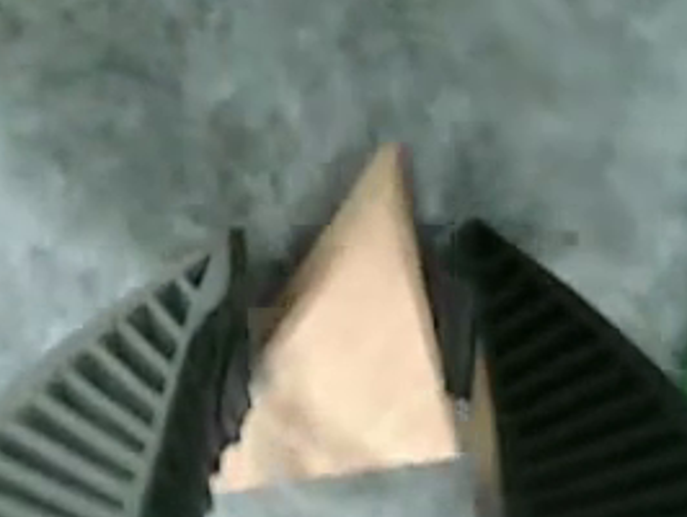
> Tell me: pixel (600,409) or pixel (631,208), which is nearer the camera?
pixel (600,409)
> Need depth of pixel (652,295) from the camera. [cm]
12.4 centimeters
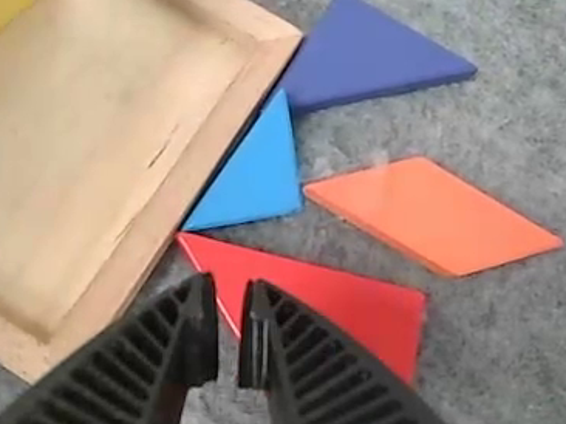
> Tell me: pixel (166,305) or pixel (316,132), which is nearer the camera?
pixel (166,305)
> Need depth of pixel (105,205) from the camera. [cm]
19.0 centimeters
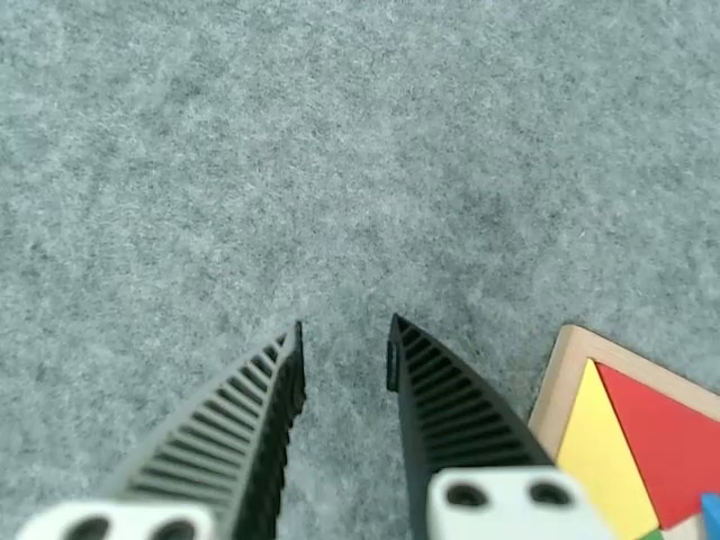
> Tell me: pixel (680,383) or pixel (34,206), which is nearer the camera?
pixel (34,206)
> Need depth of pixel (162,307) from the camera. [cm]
17.6 centimeters
